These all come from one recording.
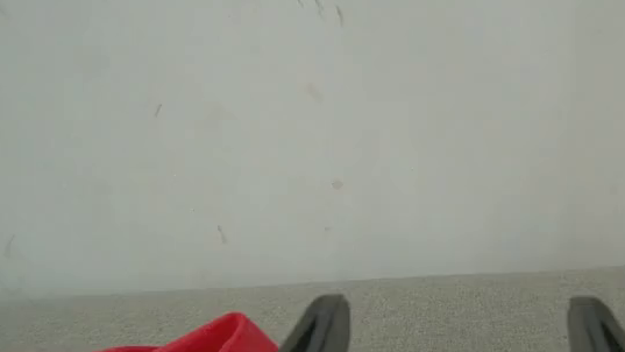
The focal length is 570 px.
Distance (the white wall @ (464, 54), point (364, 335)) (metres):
0.265
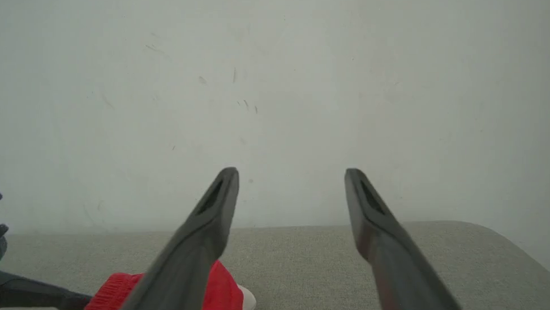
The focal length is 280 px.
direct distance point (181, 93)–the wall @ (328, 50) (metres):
0.286
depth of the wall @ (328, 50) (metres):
0.490
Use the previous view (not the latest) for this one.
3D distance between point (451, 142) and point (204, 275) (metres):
0.302
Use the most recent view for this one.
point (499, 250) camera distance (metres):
0.396
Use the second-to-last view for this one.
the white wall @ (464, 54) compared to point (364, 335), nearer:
point (364, 335)
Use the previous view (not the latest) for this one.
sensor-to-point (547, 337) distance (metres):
0.333
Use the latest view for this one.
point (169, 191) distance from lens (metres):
0.632
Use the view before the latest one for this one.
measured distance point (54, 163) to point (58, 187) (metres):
0.025
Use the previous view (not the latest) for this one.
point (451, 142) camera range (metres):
0.534
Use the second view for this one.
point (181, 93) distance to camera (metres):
0.538
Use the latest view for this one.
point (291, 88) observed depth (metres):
0.519
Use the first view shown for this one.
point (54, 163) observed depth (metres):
0.633
